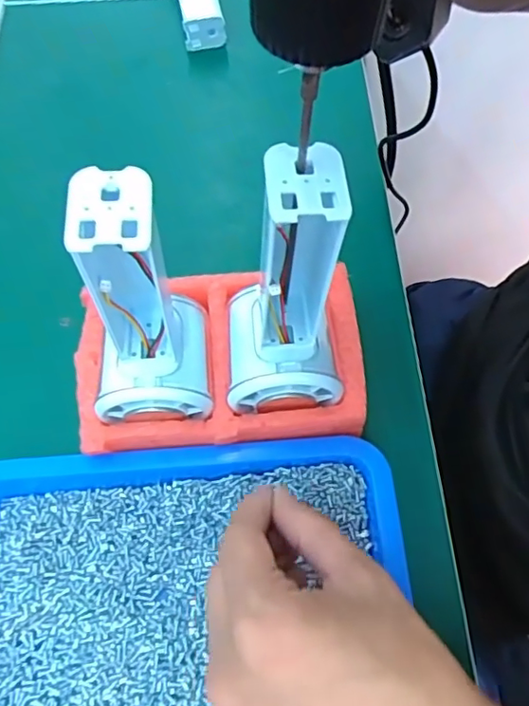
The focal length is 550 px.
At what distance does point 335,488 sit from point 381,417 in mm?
44

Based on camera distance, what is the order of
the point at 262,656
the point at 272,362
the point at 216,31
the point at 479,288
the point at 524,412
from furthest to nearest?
the point at 479,288
the point at 216,31
the point at 524,412
the point at 272,362
the point at 262,656

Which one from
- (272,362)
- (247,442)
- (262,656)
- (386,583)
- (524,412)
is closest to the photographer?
(262,656)

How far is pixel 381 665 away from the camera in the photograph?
0.164m

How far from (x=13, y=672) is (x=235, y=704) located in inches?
5.92

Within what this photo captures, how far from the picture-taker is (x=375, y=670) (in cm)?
16.2

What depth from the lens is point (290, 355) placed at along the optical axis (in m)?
0.253

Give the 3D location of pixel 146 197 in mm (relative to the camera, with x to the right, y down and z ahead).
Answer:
(-37, -49, 174)

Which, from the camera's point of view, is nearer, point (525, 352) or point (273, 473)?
point (273, 473)

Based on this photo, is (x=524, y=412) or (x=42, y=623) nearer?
(x=42, y=623)

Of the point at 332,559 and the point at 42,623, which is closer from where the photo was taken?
the point at 332,559

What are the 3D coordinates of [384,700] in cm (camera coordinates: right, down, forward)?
(3.5, 10.1, 15.9)

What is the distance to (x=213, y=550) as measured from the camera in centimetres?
27.3

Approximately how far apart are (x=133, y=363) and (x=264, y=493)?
8.4 centimetres

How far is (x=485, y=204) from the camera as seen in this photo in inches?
27.14

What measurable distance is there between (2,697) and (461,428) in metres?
0.313

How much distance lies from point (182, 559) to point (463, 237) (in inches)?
23.38

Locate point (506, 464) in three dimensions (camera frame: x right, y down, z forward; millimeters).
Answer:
(156, 72, 353)

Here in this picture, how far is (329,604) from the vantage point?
6.90 inches

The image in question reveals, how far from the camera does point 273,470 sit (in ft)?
0.925

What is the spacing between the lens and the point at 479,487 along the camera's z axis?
0.367 m

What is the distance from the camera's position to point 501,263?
72.8 centimetres
